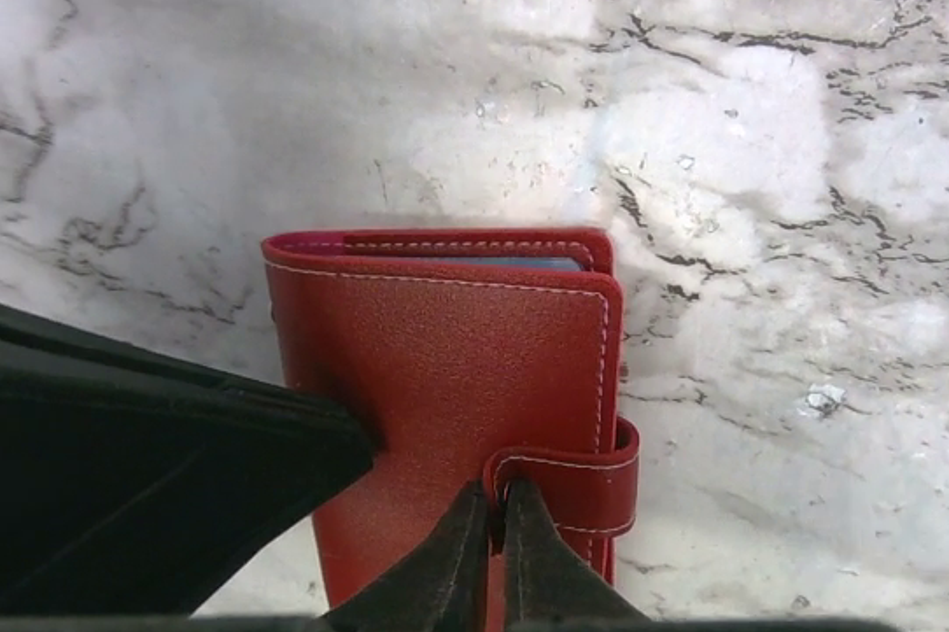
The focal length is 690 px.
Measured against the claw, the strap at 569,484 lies right.
